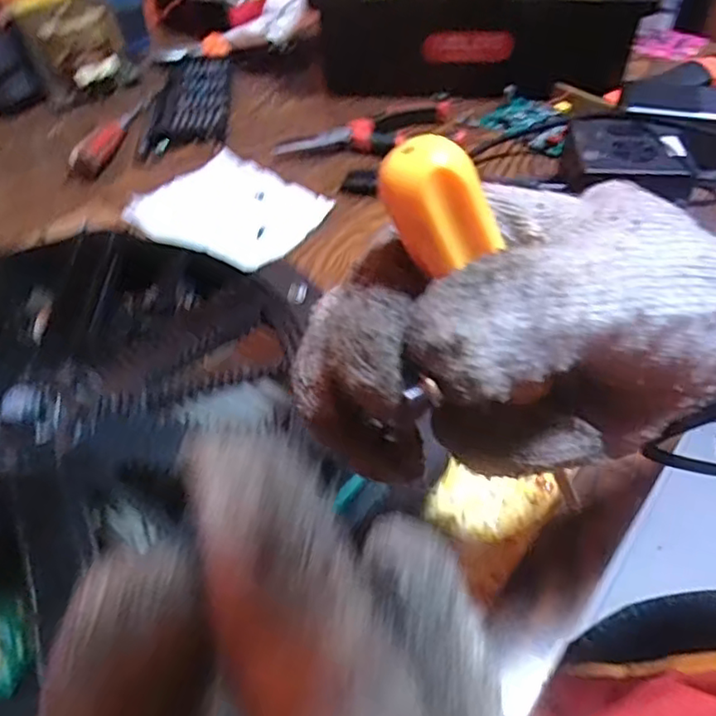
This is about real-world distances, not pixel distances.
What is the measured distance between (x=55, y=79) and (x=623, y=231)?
1.941ft

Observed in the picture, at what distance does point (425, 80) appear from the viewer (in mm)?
640

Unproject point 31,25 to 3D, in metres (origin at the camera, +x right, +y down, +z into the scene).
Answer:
(-0.293, -0.298, 0.562)

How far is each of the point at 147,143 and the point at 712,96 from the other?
44.9 centimetres

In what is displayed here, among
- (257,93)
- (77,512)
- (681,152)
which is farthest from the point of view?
(257,93)

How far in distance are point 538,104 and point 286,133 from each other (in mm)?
226

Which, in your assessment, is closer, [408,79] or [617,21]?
[617,21]

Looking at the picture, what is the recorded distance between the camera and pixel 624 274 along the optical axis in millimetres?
146

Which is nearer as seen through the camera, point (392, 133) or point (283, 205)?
point (283, 205)

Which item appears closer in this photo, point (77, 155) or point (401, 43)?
point (77, 155)

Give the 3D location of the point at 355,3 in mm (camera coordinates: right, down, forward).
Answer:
(-2, -325, 575)

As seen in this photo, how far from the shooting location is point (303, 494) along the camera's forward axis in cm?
10.6

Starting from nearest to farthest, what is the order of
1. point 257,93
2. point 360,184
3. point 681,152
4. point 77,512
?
point 77,512 < point 681,152 < point 360,184 < point 257,93

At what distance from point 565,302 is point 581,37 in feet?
1.630

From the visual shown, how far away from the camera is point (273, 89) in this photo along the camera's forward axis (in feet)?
1.921

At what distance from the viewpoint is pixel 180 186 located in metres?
0.488

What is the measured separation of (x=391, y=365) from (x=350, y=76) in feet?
1.978

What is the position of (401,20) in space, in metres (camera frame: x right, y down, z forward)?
(0.040, -0.309, 0.574)

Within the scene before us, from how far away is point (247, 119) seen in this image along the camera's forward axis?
0.547m

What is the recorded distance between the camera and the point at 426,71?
62.7cm

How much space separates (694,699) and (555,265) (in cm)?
22.5

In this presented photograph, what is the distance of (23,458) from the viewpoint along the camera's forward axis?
24.0cm

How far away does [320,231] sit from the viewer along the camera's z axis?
0.456 m
